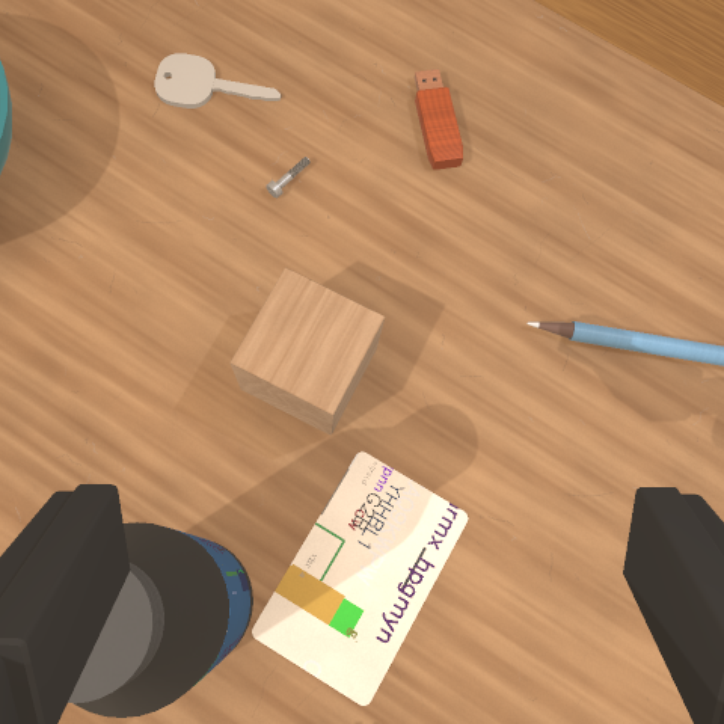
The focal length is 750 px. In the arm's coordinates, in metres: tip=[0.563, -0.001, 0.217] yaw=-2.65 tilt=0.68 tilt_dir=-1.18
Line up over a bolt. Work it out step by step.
Bolt: at (281, 183)
Spot straight below the gripper: (338, 557)
Offset right in the image ≈ -0.029 m
Offset up in the image ≈ 0.166 m
Image right, in the arm's axes = (cos(yaw), sin(yaw)) = (cos(-2.65), sin(-2.65)) = (-0.882, -0.472)
Image up, in the arm's axes = (-sin(yaw), cos(yaw)) = (0.472, -0.882)
Move = offset right · image right + offset up · image up = -0.029 · (-0.882, -0.472) + 0.166 · (0.472, -0.882) = (0.104, -0.133) m
Target = tip + move = (0.563, -0.001) + (0.104, -0.133) = (0.667, -0.134) m
Distance to move = √(0.104² + (-0.133)²) = 0.169 m
Lined up already (within 0.02 m)? 0.169 ≥ 0.02, so no
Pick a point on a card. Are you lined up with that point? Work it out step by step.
Card: at (361, 578)
Spot straight below the gripper: (338, 557)
Offset right in the image ≈ 0.009 m
Offset up in the image ≈ -0.008 m
Image right, in the arm's axes = (cos(yaw), sin(yaw)) = (cos(-2.65), sin(-2.65)) = (-0.882, -0.472)
Image up, in the arm's axes = (-sin(yaw), cos(yaw)) = (0.472, -0.882)
Move = offset right · image right + offset up · image up = 0.009 · (-0.882, -0.472) + (-0.008) · (0.472, -0.882) = (-0.012, 0.003) m
Target = tip + move = (0.563, -0.001) + (-0.012, 0.003) = (0.551, 0.002) m
Distance to move = √((-0.012)² + 0.003²) = 0.012 m
Lined up (within 0.02 m)? 0.012 < 0.02, so yes
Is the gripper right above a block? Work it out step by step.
Block: at (306, 350)
Spot straight below the gripper: (338, 557)
Offset right in the image ≈ -0.014 m
Offset up in the image ≈ 0.075 m
Image right, in the arm's axes = (cos(yaw), sin(yaw)) = (cos(-2.65), sin(-2.65)) = (-0.882, -0.472)
Image up, in the arm's axes = (-sin(yaw), cos(yaw)) = (0.472, -0.882)
Move = offset right · image right + offset up · image up = -0.014 · (-0.882, -0.472) + 0.075 · (0.472, -0.882) = (0.048, -0.060) m
Target = tip + move = (0.563, -0.001) + (0.048, -0.060) = (0.611, -0.061) m
Distance to move = √(0.048² + (-0.060)²) = 0.077 m
Lined up (within 0.02 m)? 0.077 ≥ 0.02, so no
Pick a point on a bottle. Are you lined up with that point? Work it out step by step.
Bottle: at (169, 617)
Spot straight below the gripper: (338, 557)
Offset right in the image ≈ -0.044 m
Offset up in the image ≈ -0.017 m
Image right, in the arm's axes = (cos(yaw), sin(yaw)) = (cos(-2.65), sin(-2.65)) = (-0.882, -0.472)
Image up, in the arm's axes = (-sin(yaw), cos(yaw)) = (0.472, -0.882)
Move = offset right · image right + offset up · image up = -0.044 · (-0.882, -0.472) + (-0.017) · (0.472, -0.882) = (0.031, 0.036) m
Target = tip + move = (0.563, -0.001) + (0.031, 0.036) = (0.594, 0.035) m
Distance to move = √(0.031² + 0.036²) = 0.048 m
Lined up (within 0.02 m)? 0.048 ≥ 0.02, so no
